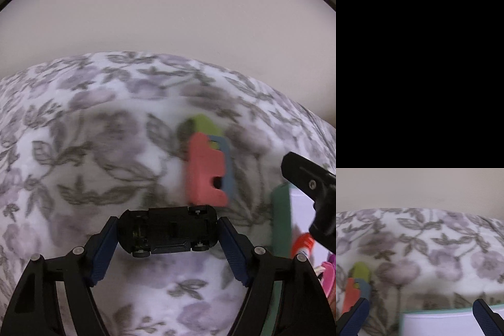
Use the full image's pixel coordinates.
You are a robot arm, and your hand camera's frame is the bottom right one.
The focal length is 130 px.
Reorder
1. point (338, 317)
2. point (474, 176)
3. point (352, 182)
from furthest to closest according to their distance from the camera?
point (352, 182) → point (474, 176) → point (338, 317)

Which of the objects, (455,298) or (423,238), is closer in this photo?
(455,298)

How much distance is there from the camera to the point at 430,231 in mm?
238

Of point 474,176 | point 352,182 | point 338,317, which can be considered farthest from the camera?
point 352,182

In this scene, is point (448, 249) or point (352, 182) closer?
point (448, 249)

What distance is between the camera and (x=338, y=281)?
7.29 inches

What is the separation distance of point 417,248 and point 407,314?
0.112 m

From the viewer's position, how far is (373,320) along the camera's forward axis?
0.151 meters

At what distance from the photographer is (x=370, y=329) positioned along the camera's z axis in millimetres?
143

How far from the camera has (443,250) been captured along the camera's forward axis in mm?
212

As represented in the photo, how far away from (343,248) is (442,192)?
247mm

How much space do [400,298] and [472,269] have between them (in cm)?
12.2

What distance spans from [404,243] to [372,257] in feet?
0.202

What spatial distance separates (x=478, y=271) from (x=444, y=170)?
0.685 feet

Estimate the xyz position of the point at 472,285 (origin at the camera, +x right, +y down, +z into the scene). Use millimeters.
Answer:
(81, 49, 176)

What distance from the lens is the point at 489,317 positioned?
0.070 meters

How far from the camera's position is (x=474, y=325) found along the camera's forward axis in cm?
13.9

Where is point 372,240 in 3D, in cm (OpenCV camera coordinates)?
(-9.2, -2.3, 23.1)

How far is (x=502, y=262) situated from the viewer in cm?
19.5

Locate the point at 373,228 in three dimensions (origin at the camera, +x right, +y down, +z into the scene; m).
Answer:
(-0.097, -0.050, 0.249)

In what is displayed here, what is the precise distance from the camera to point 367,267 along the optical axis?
0.198 m

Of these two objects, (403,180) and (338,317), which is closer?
(338,317)

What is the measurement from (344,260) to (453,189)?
27.3 cm
